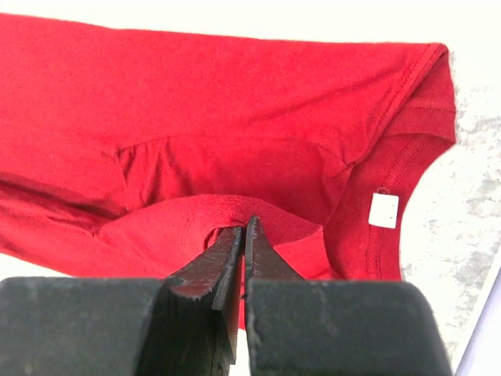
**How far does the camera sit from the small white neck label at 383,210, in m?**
0.244 m

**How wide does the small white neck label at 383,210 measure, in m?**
0.020 m

